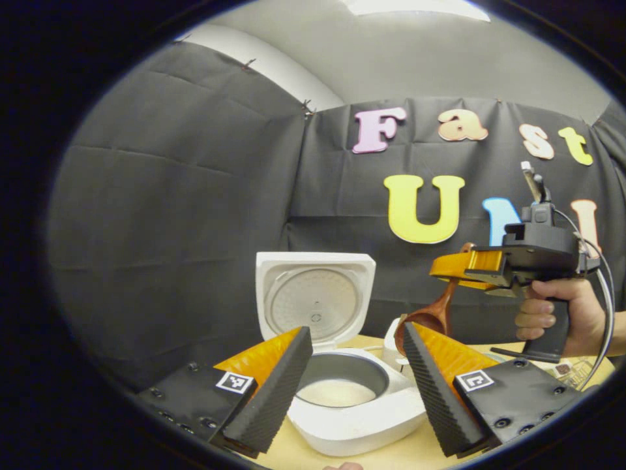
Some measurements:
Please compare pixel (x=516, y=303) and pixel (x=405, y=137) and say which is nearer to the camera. Pixel (x=516, y=303).
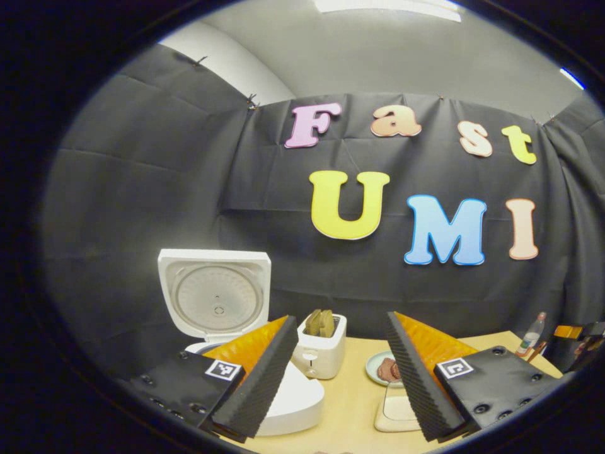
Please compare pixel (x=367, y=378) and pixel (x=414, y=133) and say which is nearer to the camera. Pixel (x=367, y=378).
